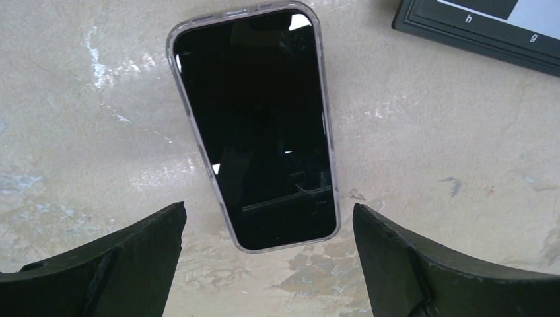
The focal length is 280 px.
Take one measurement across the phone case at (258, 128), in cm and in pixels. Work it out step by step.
Actual size ≈ 7.8 cm
Edges: (195, 140), (330, 116)
Apparent size = √((330 - 195)² + (140 - 116)²) = 137 px
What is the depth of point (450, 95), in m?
0.165
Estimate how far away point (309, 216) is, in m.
0.193
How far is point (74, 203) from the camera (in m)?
0.186
